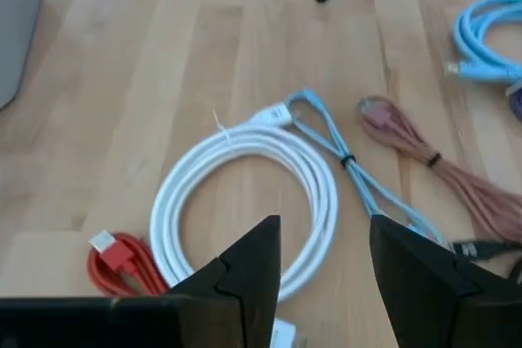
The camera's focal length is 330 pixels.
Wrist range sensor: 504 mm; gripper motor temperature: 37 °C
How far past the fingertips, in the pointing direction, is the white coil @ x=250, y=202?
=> The gripper's remaining advance to be level with the white coil @ x=250, y=202 is 12.6 cm.
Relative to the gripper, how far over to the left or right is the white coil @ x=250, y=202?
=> The lateral move that lines the hand up with the white coil @ x=250, y=202 is 4.2 cm to the left.
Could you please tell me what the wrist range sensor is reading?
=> The wrist range sensor is reading 504 mm.
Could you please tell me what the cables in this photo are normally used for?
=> Connecting or charging electronic devices
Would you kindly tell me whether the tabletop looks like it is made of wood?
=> Yes, it does.
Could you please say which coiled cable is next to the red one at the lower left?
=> The white coiled cable
